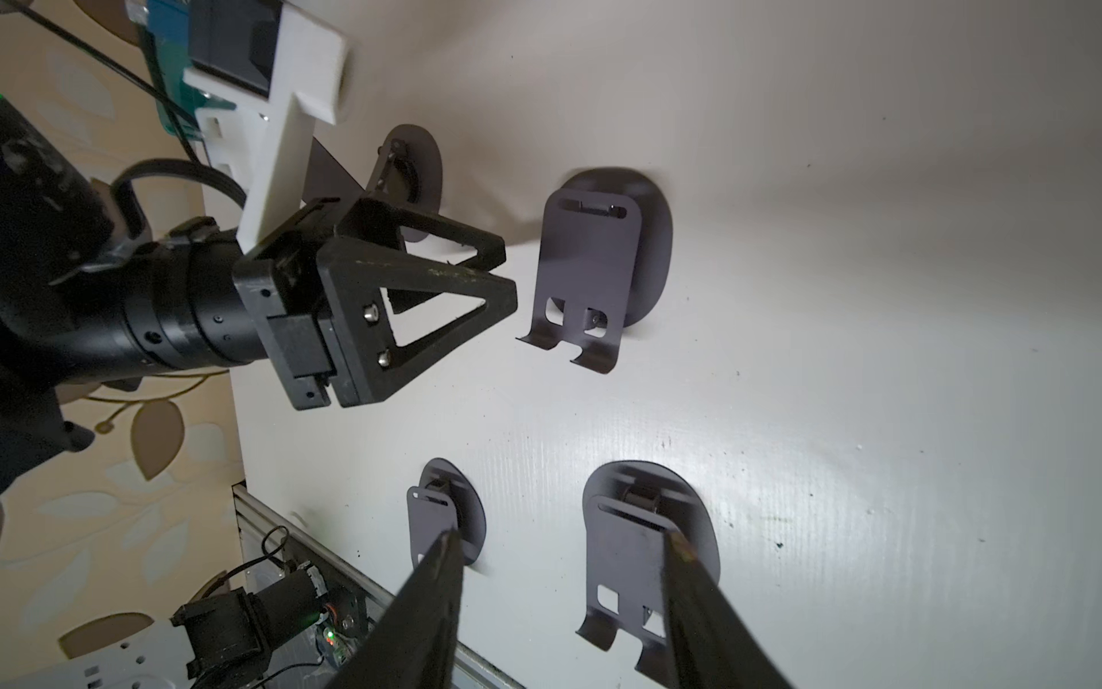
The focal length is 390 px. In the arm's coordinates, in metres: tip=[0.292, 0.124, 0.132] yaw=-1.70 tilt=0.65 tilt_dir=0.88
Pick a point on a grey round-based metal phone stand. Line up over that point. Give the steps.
Grey round-based metal phone stand: pixel (442, 500)
Going straight down, the gripper lands at: (695, 411)
Error right in the picture ≈ -0.193 m
Error up in the picture ≈ -0.104 m
Picture right, in the arm's axes = (cos(yaw), sin(yaw)) = (cos(-1.70), sin(-1.70)) = (-0.129, -0.992)
Picture up, in the arm's axes = (-sin(yaw), cos(yaw)) = (0.992, -0.129)
Move = error right * picture right + error up * picture up = -0.193 * (-0.129, -0.992) + (-0.104) * (0.992, -0.129) = (-0.078, 0.205) m
Target = tip + move = (0.292, 0.124) + (-0.078, 0.205) = (0.214, 0.329) m
Length of the move = sqrt((-0.078)^2 + 0.205^2) = 0.219 m
Lined up to begin with (within 0.02 m)? 0.219 >= 0.02, so no
